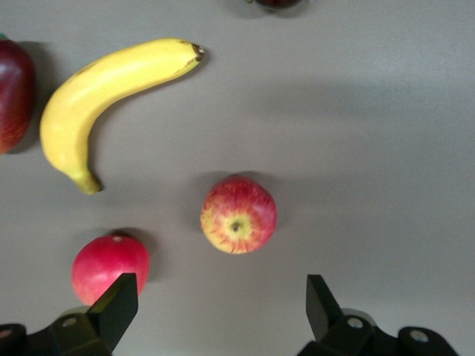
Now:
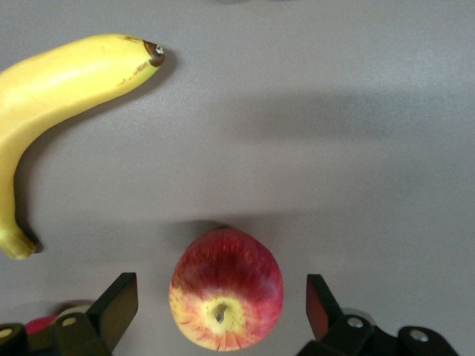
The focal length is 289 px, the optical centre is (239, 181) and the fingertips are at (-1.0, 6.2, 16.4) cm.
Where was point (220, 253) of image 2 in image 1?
[237, 187]
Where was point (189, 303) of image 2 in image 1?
[216, 219]
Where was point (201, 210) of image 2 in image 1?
[220, 163]
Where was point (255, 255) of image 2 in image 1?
[259, 190]
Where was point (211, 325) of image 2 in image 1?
[229, 234]
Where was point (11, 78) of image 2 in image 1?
[105, 66]
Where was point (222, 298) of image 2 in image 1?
[238, 216]
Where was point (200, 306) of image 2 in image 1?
[223, 221]
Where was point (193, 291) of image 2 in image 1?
[219, 211]
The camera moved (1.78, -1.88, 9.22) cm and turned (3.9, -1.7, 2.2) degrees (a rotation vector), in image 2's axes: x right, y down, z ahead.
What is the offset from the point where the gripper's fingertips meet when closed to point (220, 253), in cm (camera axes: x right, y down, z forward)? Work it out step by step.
Match in image 1: (237, 187)
Lens distortion: small
Without the rotation = (237, 187) rotated by (-3.9, 1.7, -2.2) degrees = (246, 207)
Shift in y = 207 − 253 = -46 px
Pixels from centre = 207 − 181 = 26 px
Depth = (focal length × move down − pixels from centre × move ahead) / shift = (289 × (-1.88) − 26 × 9.22) / (-46) = (-543.32 − 239.72) / (-46) = -783.04 / (-46) = 17.0 cm
Right of the camera = (x − centre x) × depth / focal length = (220 − 239) × 17.0 / 289 = -1.1 cm
Down from the camera = (y − centre y) × depth / focal length = (253 − 181) × 17.0 / 289 = 4.2 cm
From the fingertips = (right, down, depth) − fingertips = (-1.1, 4.2, 17.0) − (-1.0, 6.2, 16.4) = (-0.1, -2.0, 0.6) cm
Between the fingers? no
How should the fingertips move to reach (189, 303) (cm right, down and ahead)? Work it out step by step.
Match in image 1: (216, 219)
Lens distortion: small
Without the rotation = (216, 219) rotated by (-3.9, 1.7, -2.2) degrees = (226, 240)
Shift in y = 240 − 303 = -63 px
Pixels from centre = 240 − 181 = 59 px
Depth = (focal length × move down − pixels from centre × move ahead) / shift = (289 × (-1.88) − 59 × 9.22) / (-63) = (-543.32 − 543.98) / (-63) = -1087.3 / (-63) = 17.3 cm
Right of the camera = (x − centre x) × depth / focal length = (189 − 239) × 17.3 / 289 = -3.0 cm
Down from the camera = (y − centre y) × depth / focal length = (303 − 181) × 17.3 / 289 = 7.3 cm
From the fingertips = (right, down, depth) − fingertips = (-3.0, 7.3, 17.3) − (-1.0, 6.2, 16.4) = (-2.0, 1.1, 0.9) cm
Between the fingers? maybe
